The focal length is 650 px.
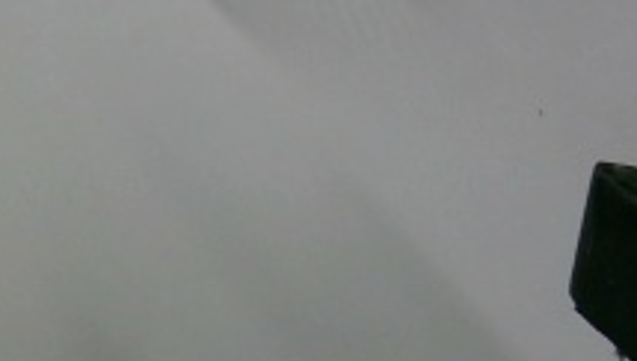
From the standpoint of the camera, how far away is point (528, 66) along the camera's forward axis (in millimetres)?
283

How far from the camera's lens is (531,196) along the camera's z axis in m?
0.246

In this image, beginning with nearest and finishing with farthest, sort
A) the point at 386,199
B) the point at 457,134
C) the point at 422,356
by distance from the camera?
1. the point at 422,356
2. the point at 386,199
3. the point at 457,134

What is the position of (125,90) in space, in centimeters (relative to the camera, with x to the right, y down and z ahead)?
(-7.1, -3.3, 22.8)

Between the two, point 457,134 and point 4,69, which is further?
point 457,134

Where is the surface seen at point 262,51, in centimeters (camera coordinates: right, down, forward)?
(-2.3, -5.1, 25.4)

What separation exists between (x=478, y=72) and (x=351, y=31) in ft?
0.177

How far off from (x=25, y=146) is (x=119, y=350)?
3.08 inches

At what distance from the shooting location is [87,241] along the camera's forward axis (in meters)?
0.194

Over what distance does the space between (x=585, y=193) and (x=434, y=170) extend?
0.183 ft

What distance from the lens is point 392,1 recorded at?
11.29 inches

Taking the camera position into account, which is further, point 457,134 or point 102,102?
point 457,134

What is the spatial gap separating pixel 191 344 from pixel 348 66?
128 millimetres

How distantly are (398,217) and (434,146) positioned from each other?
0.036 metres

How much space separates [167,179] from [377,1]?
13.0 cm

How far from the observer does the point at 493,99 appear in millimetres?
268

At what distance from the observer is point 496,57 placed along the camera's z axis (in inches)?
11.09

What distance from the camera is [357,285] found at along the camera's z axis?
21.0 centimetres

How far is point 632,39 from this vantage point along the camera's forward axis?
1.007 feet

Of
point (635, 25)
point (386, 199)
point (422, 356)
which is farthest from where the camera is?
point (635, 25)

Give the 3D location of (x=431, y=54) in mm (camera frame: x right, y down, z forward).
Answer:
(45, -52, 274)

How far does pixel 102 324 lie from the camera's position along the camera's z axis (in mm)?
183

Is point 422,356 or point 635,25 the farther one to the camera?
point 635,25
